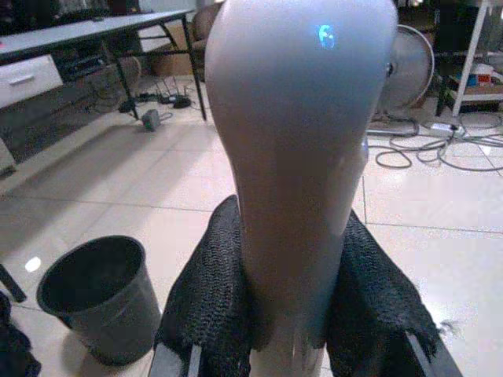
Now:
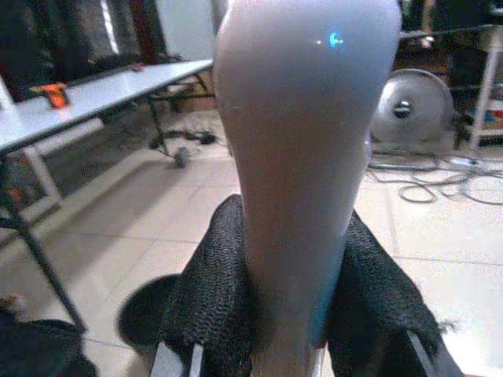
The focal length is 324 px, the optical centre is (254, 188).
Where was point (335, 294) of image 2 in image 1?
on the gripper
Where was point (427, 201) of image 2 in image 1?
[404, 167]
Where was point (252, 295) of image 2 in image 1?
on the gripper
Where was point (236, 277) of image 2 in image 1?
on the gripper
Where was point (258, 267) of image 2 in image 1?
on the gripper
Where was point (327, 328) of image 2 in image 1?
on the gripper
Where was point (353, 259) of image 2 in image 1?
on the gripper
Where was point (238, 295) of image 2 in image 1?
on the gripper
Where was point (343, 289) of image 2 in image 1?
on the gripper
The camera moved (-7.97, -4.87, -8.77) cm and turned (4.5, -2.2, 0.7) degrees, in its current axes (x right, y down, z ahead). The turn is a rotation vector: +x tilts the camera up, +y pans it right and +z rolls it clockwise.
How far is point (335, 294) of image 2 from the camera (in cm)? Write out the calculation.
Match in image 1: it moves with the camera, so can't triangulate
Depth ≈ 6.9 cm
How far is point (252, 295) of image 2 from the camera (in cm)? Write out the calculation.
Match in image 1: it moves with the camera, so can't triangulate
Depth ≈ 6.4 cm
